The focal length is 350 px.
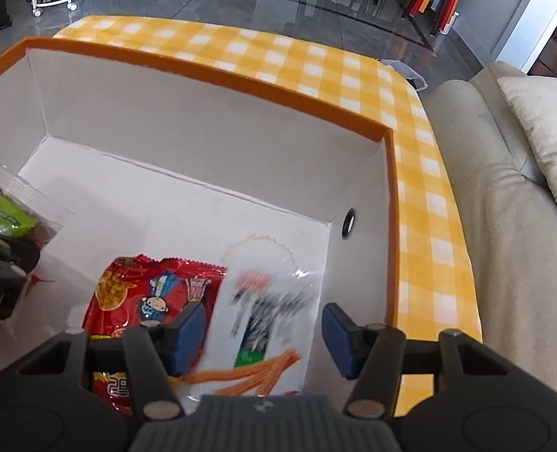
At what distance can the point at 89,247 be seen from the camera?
0.757 feet

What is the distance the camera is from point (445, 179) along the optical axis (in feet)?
1.260

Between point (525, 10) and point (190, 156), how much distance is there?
2162 millimetres

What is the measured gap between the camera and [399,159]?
37.7 centimetres

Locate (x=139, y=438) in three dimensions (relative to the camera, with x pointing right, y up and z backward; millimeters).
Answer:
(-22, -34, -45)

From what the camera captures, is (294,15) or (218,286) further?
(294,15)

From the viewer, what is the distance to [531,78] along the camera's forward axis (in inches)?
18.30

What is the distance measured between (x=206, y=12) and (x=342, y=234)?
157.5 cm

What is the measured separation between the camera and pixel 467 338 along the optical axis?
8.2 centimetres

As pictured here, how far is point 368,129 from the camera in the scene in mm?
212

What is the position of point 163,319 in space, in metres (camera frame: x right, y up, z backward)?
(-0.066, -0.054, -0.190)

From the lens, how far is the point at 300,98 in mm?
206

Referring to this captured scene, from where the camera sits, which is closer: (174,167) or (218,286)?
(218,286)

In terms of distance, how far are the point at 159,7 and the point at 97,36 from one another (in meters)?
1.256

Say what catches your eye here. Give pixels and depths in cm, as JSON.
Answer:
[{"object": "white snack packet", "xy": [265, 310], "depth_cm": 23.5}, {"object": "red snack bag", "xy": [149, 291], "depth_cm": 19.8}, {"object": "orange-rimmed white box", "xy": [195, 72], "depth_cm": 20.3}]

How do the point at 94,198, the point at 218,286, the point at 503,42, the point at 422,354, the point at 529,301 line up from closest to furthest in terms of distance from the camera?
the point at 422,354 < the point at 218,286 < the point at 94,198 < the point at 529,301 < the point at 503,42

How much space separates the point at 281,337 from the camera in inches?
8.89

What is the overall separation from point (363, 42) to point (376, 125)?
5.595 feet
